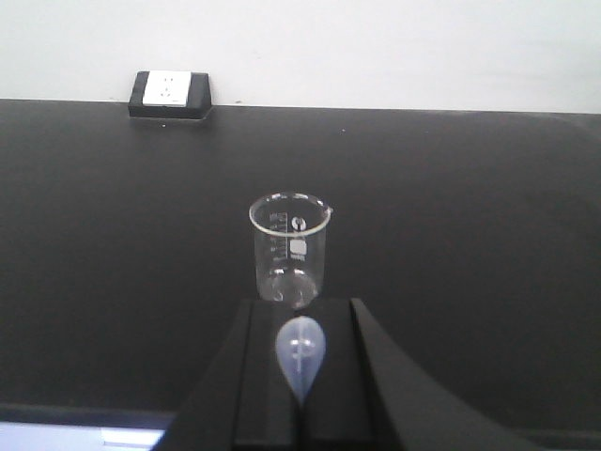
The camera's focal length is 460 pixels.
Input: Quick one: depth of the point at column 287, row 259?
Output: 16.1 in
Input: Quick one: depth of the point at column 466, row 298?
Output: 18.2 in
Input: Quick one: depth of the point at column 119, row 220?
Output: 23.0 in
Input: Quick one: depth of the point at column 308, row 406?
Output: 3.3 in
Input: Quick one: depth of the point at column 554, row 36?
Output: 34.4 in
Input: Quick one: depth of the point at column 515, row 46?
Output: 34.9 in
